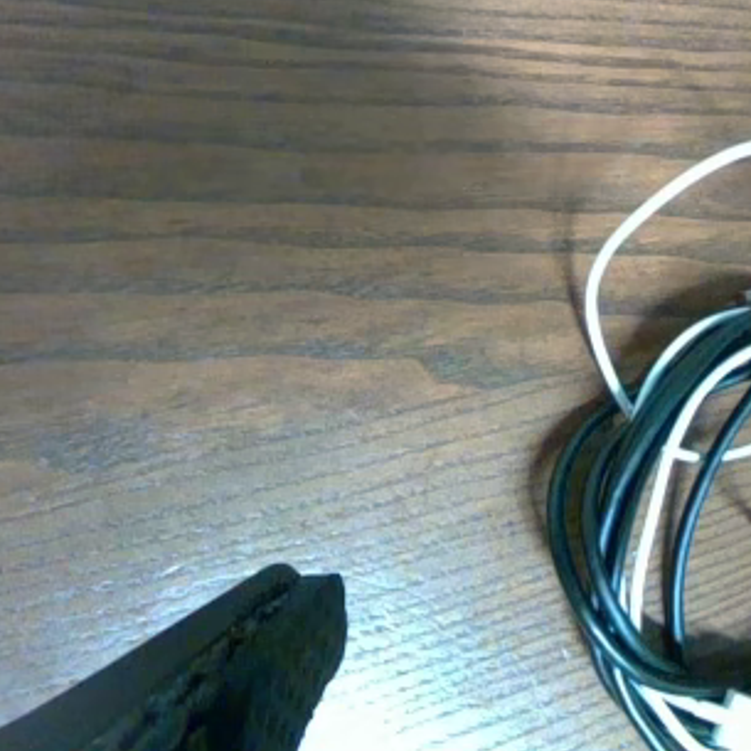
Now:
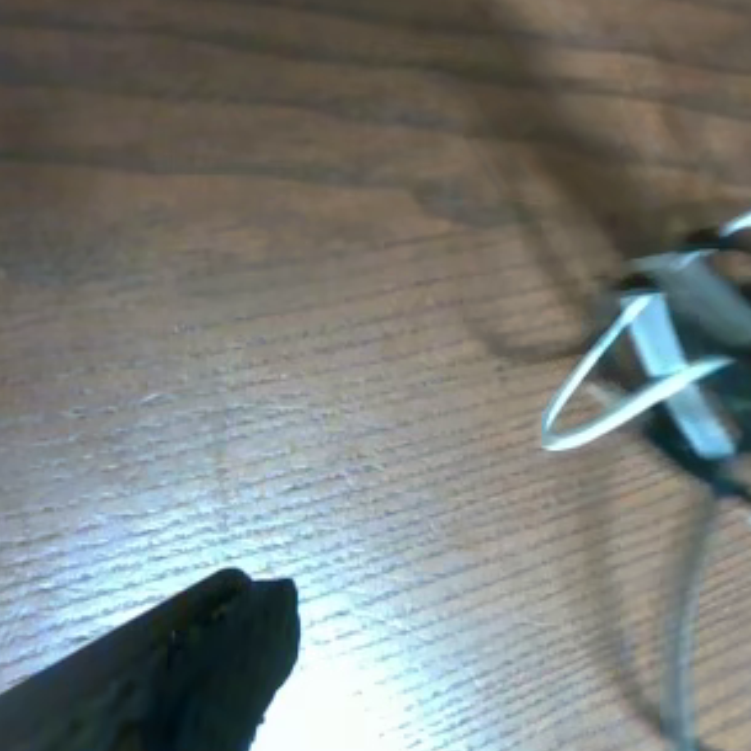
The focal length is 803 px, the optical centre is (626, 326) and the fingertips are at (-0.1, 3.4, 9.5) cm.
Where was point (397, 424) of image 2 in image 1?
[409, 584]
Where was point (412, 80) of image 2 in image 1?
[420, 255]
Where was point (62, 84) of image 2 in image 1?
[103, 289]
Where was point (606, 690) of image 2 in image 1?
out of view
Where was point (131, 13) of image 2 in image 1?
[168, 220]
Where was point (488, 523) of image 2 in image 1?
[501, 678]
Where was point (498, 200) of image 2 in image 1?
[505, 361]
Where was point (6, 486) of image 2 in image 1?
[38, 660]
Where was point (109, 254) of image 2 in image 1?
[140, 437]
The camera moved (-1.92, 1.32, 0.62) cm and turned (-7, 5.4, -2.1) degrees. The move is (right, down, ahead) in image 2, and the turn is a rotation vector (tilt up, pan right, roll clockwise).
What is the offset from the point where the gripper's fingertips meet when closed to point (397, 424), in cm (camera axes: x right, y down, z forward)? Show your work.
In image 1: (409, 584)
Lens distortion: small
With the camera's turn undone = (409, 584) rotated by (7, -5.4, 2.1) degrees = (326, 476)
Disparity in x = 326 - 397 = -71 px
Pixels from centre = 326 - 626 = -300 px
Depth = (focal length · move right - pixels from centre · move ahead) / disparity = (803 · (-1.92) - (-300) · 0.62) / (-71) = (-1541.76 - (-186)) / (-71) = -1355.76 / (-71) = 19.1 cm
Right of the camera = (x - centre x) · depth / focal length = (397 - 626) · 19.1 / 803 = -5.4 cm
Down from the camera = (y - centre y) · depth / focal length = (424 - 326) · 19.1 / 803 = 2.3 cm
From the fingertips = (right, down, depth) - fingertips = (-5.4, 2.3, 19.1) - (-0.1, 3.4, 9.5) = (-5.3, -1.1, 9.6) cm
Would the fingertips close on that exact spot? no
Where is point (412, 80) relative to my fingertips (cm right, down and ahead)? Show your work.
In image 1: (420, 255)
Lens distortion: small
With the camera's turn undone = (420, 255) rotated by (7, -5.4, 2.1) degrees = (337, 141)
Disparity in x = 337 - 412 = -75 px
Pixels from centre = 337 - 626 = -289 px
Depth = (focal length · move right - pixels from centre · move ahead) / disparity = (803 · (-1.92) - (-289) · 0.62) / (-75) = (-1541.76 - (-179.18)) / (-75) = -1362.58 / (-75) = 18.2 cm
Right of the camera = (x - centre x) · depth / focal length = (412 - 626) · 18.2 / 803 = -4.9 cm
Down from the camera = (y - centre y) · depth / focal length = (80 - 326) · 18.2 / 803 = -5.6 cm
From the fingertips = (right, down, depth) - fingertips = (-4.9, -5.6, 18.2) - (-0.1, 3.4, 9.5) = (-4.8, -9.0, 8.7) cm
Would the fingertips close on that exact spot? no
